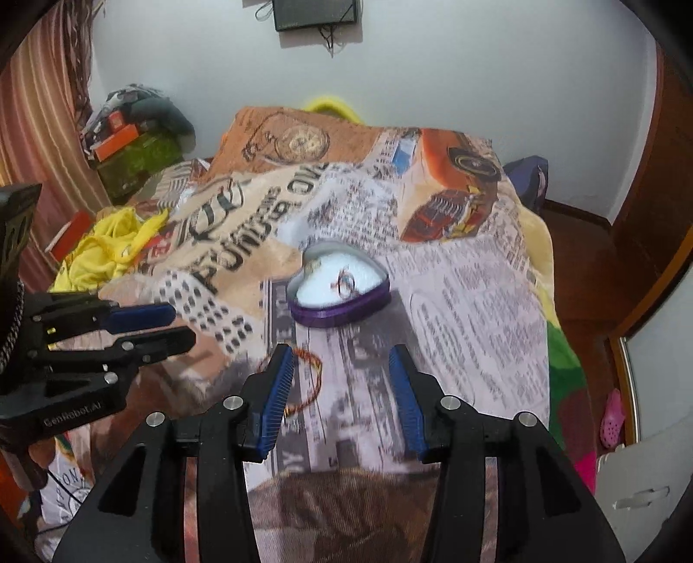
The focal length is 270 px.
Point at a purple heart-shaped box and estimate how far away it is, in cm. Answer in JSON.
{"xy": [362, 305], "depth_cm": 24.6}
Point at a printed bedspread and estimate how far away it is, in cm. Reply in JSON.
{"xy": [427, 200], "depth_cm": 37.9}
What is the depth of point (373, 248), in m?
0.327
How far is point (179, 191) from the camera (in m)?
0.869
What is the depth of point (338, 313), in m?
0.241
